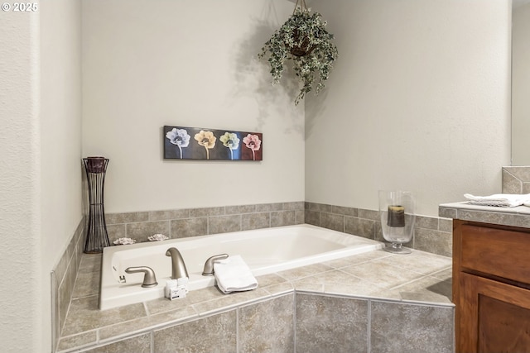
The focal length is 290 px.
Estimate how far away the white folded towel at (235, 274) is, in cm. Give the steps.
Opposite edges: (214, 278), (256, 279)
Real span ≈ 20.5 cm
Span in the image = √((256 − 214)² + (279 − 278)²) = 42 px
Depth = focal length × real span / span in the image = 290 × 20.5 / 42 = 141.5 cm
